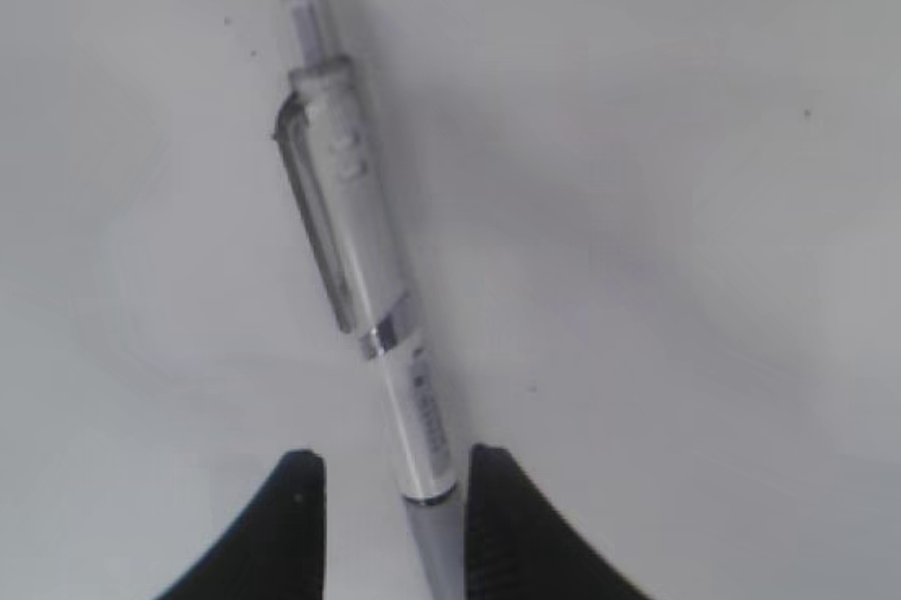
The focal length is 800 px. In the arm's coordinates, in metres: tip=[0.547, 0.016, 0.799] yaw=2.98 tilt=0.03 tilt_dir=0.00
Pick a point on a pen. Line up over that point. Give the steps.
Pen: at (327, 153)
Going straight down, the gripper lands at: (399, 412)
Offset right in the picture ≈ -0.012 m
Offset up in the picture ≈ 0.048 m
Picture right, in the arm's axes = (cos(yaw), sin(yaw)) = (cos(2.98), sin(2.98)) = (-0.987, 0.161)
Picture up, in the arm's axes = (-sin(yaw), cos(yaw)) = (-0.161, -0.987)
Move = offset right × picture right + offset up × picture up = -0.012 × (-0.987, 0.161) + 0.048 × (-0.161, -0.987) = (0.004, -0.049) m
Target = tip + move = (0.547, 0.016) + (0.004, -0.049) = (0.551, -0.033) m
Distance to move = √(0.004² + (-0.049)²) = 0.049 m
Lined up before moving (within 0.02 m)? 0.049 ≥ 0.02, so no
